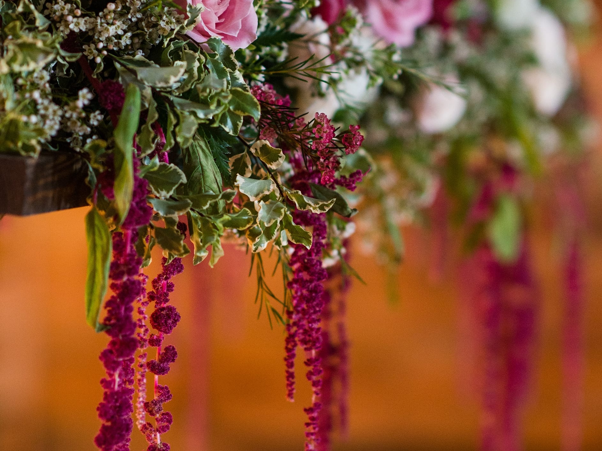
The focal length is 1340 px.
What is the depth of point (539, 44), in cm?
116.1
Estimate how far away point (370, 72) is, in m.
0.85
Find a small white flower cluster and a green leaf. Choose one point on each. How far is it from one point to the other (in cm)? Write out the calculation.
Small white flower cluster: pixel (138, 3), depth ~ 69.7 cm
Green leaf: pixel (125, 149), depth ~ 65.4 cm
Gap across the image ~ 7.8 cm
Depth gap = 69.7 - 65.4 = 4.3 cm
Total distance = sqrt(gap across the image**2 + depth gap**2) = sqrt(7.8**2 + 4.3**2) = 8.9 cm
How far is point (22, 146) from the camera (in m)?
0.67
